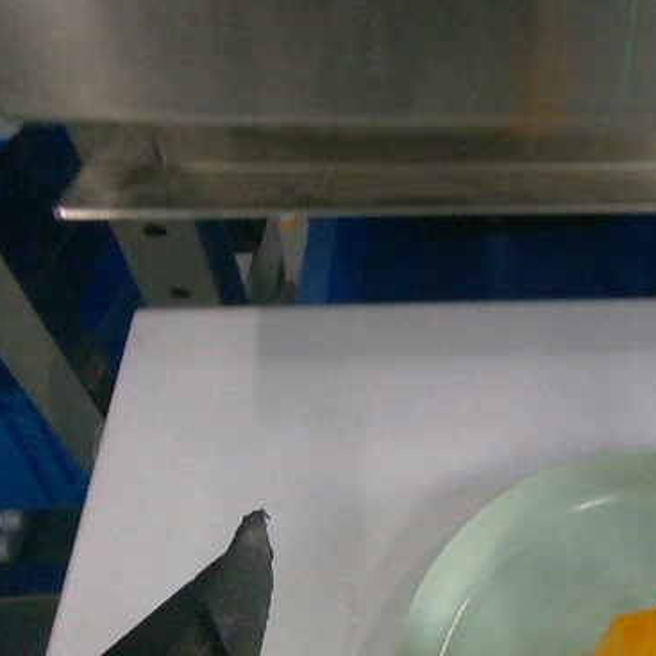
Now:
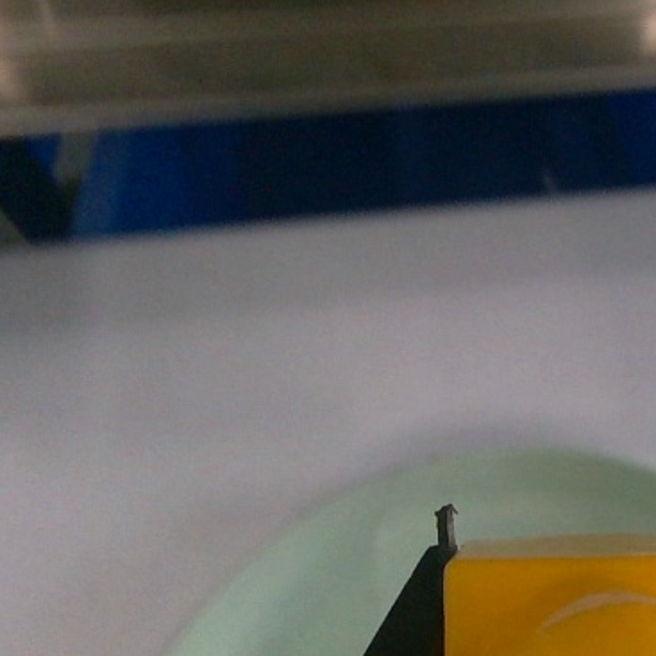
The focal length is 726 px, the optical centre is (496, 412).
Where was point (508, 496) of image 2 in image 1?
[655, 482]
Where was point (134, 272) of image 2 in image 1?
[379, 325]
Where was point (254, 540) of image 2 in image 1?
[473, 503]
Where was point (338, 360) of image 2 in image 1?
[525, 391]
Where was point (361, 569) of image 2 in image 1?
[553, 523]
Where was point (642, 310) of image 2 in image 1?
out of view
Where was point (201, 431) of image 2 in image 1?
[431, 430]
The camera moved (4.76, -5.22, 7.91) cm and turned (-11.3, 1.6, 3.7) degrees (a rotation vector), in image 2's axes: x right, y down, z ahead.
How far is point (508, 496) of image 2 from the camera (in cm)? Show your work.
Same point in image 1: (655, 482)
Lens distortion: small
Corrected for the turn = (655, 482) rotated by (11.3, -1.6, -3.7) degrees = (634, 329)
Shift in y = 329 - 496 = -167 px
Pixels from centre = 329 - 412 = -83 px
Depth = (focal length · move down - pixels from centre · move ahead) / shift = (726 · (-5.22) - (-83) · 7.91) / (-167) = (-3789.72 - (-656.53)) / (-167) = -3133.19 / (-167) = 18.8 cm
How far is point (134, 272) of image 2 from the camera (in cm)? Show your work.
Same point in image 1: (379, 325)
Lens distortion: small
Corrected for the turn = (379, 325) rotated by (11.3, -1.6, -3.7) degrees = (342, 182)
Shift in x = 342 - 134 = 208 px
Pixels from centre = 342 - 496 = -154 px
Depth = (focal length · move right - pixels from centre · move ahead) / shift = (726 · 4.76 - (-154) · 7.91) / 208 = (3455.76 - (-1218.14)) / 208 = 4673.9 / 208 = 22.5 cm
